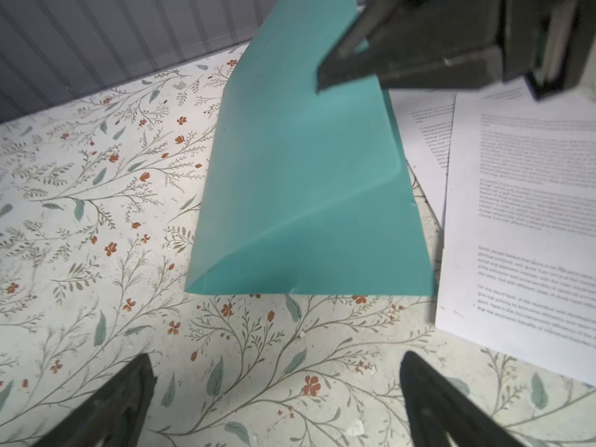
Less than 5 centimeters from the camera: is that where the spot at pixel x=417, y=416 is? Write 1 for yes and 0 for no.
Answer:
0
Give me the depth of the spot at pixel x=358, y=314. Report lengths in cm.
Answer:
24.6 centimeters.
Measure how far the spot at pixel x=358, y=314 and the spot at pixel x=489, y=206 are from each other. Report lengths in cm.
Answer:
18.1 centimeters.
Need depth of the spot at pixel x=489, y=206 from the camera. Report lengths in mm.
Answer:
288 millimeters.
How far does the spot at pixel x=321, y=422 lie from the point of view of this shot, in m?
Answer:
0.211 meters.
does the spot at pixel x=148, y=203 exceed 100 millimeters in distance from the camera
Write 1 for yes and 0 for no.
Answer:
1
